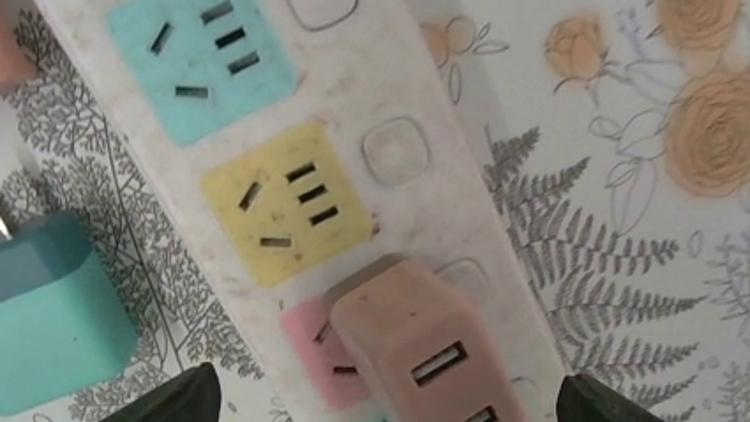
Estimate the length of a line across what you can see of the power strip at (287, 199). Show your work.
True span ≈ 7.6 cm
Opposite edges: (195, 257), (447, 101)
Apparent span = √((447 − 195)² + (257 − 101)²) = 296 px
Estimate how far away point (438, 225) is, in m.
0.18
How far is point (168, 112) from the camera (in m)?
0.17
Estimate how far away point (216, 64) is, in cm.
16.4
